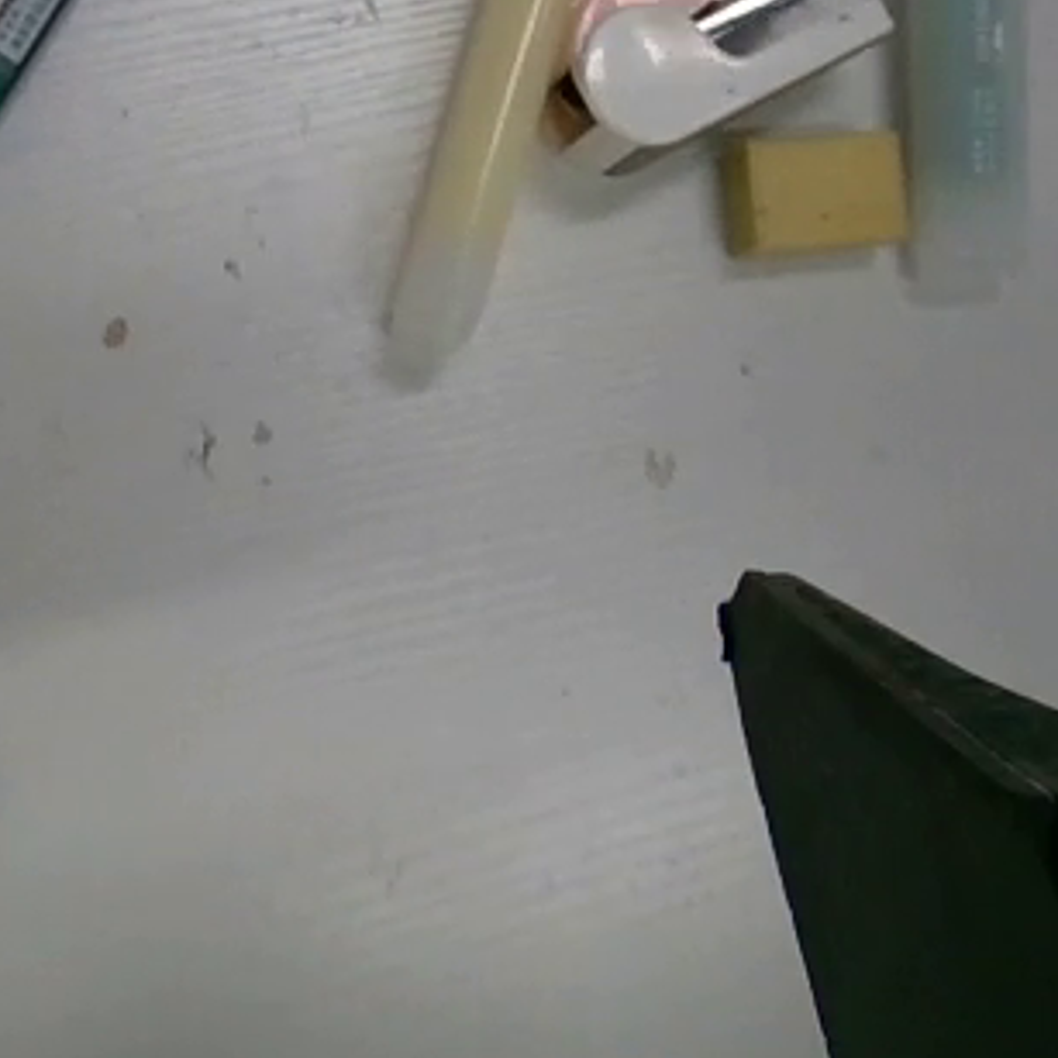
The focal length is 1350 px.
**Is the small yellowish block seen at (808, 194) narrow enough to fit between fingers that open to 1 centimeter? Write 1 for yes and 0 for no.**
0

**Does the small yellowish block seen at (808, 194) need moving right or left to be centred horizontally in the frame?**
left

